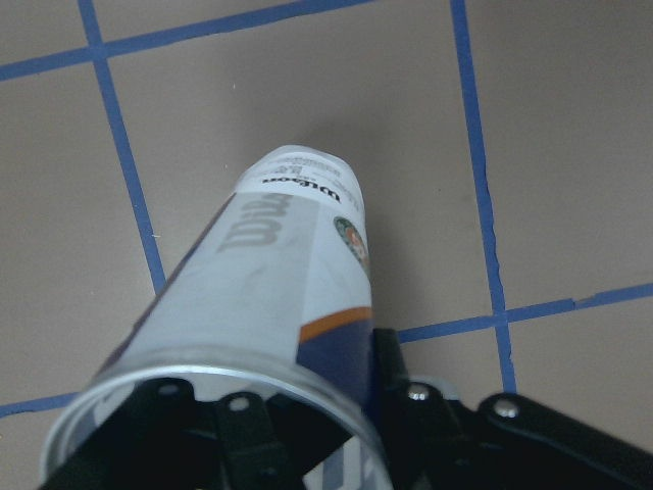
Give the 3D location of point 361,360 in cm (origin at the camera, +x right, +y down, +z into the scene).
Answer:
(0.8, 3.3, 13.6)

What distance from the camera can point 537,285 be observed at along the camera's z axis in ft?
1.12

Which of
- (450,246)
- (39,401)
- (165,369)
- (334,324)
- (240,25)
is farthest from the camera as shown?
(39,401)

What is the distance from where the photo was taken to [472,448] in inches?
3.34

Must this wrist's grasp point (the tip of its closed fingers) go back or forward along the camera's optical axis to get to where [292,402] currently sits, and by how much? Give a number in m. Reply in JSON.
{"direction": "back", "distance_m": 0.046}

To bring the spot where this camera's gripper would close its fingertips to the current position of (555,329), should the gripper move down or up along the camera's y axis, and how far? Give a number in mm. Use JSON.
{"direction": "down", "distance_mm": 24}

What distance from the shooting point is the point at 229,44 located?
0.31 metres

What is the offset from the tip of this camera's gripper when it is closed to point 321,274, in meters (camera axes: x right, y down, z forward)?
(-0.016, -0.029, -0.005)

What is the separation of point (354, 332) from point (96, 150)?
263mm

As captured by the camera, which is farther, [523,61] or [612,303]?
[612,303]

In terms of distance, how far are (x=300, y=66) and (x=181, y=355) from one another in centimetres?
24.5

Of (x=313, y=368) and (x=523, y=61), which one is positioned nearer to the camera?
(x=313, y=368)

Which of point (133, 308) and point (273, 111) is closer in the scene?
point (273, 111)

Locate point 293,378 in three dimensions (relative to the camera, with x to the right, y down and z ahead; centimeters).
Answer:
(-1.0, 3.3, 11.5)

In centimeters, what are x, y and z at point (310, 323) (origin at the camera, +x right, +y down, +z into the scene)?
(-0.7, 2.2, 13.3)

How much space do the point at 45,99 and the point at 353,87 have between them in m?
0.21

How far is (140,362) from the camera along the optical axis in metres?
0.12

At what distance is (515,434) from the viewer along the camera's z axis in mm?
100

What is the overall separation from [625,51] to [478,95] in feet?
0.33

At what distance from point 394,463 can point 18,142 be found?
33.4 centimetres

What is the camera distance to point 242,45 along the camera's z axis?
312mm

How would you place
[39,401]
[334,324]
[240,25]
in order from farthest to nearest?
[39,401], [240,25], [334,324]

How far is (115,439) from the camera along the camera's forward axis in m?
0.10

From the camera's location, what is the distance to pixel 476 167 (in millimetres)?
327

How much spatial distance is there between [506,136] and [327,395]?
0.26 meters

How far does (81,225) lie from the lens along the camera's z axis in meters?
0.33

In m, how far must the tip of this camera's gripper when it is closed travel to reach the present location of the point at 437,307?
0.20
